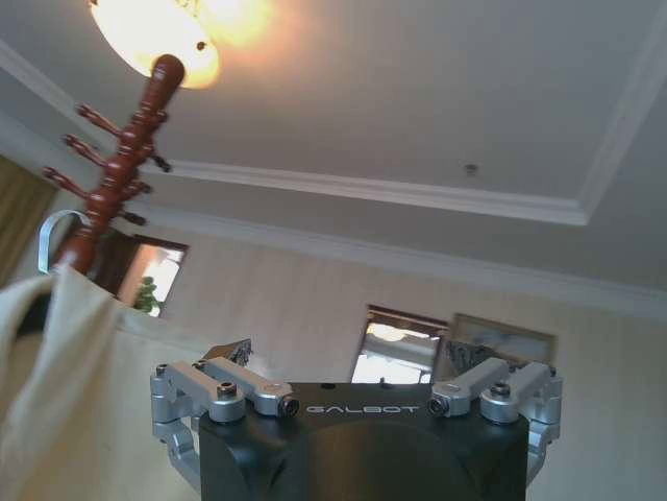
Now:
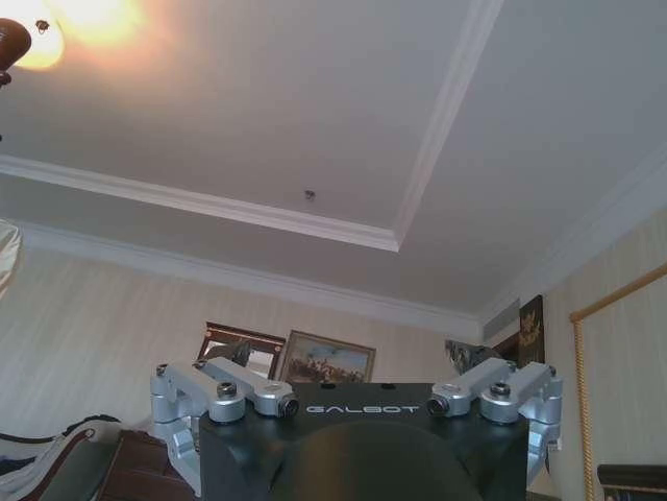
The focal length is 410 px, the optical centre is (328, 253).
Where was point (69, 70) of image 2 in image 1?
[228, 80]
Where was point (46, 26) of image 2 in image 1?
[203, 46]
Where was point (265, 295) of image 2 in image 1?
[425, 276]
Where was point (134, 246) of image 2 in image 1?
[298, 232]
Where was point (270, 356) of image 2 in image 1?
[435, 340]
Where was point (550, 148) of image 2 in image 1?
out of view
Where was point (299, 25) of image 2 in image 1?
out of view
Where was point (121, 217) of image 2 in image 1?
[284, 207]
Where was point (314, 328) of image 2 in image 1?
[481, 311]
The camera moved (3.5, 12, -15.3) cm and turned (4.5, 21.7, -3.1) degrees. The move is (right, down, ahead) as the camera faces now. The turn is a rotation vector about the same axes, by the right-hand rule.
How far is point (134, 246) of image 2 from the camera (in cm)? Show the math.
Match in image 1: (298, 232)
Lens distortion: small
Corrected for the turn = (298, 232) rotated by (-4.5, -21.7, 3.1) degrees = (130, 258)
Parallax in y = 258 - 246 = 12 px
Pixels from centre = 258 - 253 = 5 px
Depth = (focal length * move down - pixels from centre * move ahead) / parallax = (410 * 12 - 5 * (-15.3)) / 12 = (4920 - (-76.5)) / 12 = 4996.5 / 12 = 416.4 cm
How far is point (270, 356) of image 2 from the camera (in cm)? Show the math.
Match in image 1: (435, 340)
Lens distortion: small
Corrected for the turn = (435, 340) rotated by (-4.5, -21.7, 3.1) degrees = (272, 374)
Parallax in y = 374 - 356 = 18 px
Pixels from centre = 374 - 253 = 121 px
Depth = (focal length * move down - pixels from centre * move ahead) / parallax = (410 * 12 - 121 * (-15.3)) / 18 = (4920 - (-1851.3)) / 18 = 6771.3 / 18 = 376.2 cm
